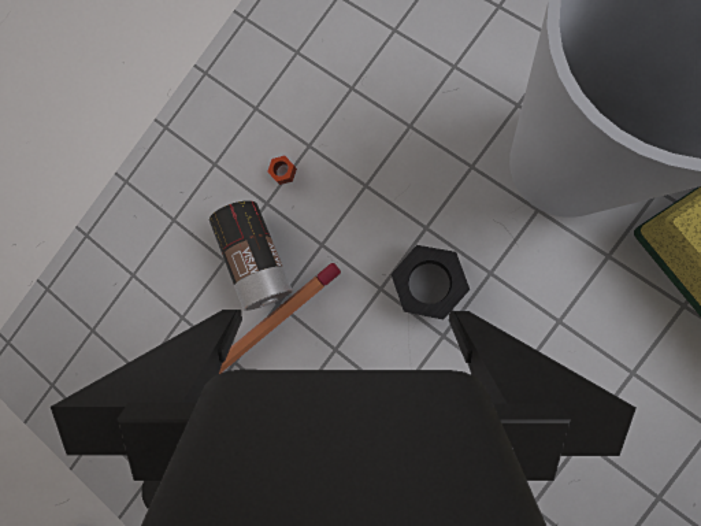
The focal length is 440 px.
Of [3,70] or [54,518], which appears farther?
[3,70]

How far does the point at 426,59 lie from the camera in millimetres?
232

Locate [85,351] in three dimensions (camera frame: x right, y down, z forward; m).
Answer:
(-0.149, 0.050, 0.246)

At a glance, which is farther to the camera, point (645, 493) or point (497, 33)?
point (497, 33)

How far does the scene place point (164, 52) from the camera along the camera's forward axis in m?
0.258

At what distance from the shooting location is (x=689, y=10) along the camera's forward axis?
147 millimetres

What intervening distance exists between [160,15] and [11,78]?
105 millimetres

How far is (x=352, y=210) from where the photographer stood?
230mm

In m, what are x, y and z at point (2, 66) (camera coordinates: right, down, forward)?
(-0.220, -0.124, 0.276)

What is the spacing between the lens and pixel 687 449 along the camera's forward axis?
0.195 metres

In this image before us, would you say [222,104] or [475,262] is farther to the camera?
[222,104]

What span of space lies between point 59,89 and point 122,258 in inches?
4.55

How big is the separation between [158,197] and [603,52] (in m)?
0.228

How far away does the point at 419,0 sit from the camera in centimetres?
23.6

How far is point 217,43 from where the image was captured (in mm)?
252

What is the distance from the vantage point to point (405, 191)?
8.92 inches

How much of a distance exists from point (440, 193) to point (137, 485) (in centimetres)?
22.2
